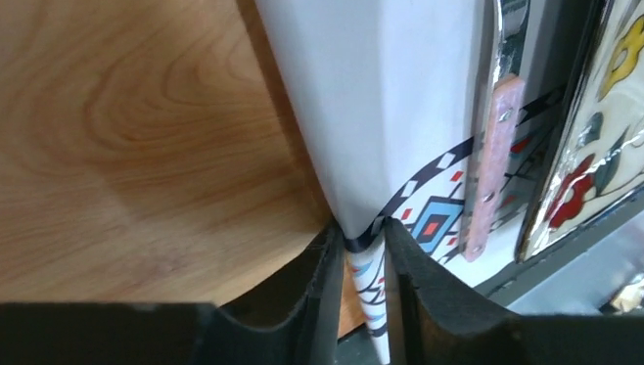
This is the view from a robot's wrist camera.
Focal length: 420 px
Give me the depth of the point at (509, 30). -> 11.3cm
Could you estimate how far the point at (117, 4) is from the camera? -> 7.5cm
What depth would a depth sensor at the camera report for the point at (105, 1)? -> 7.4cm
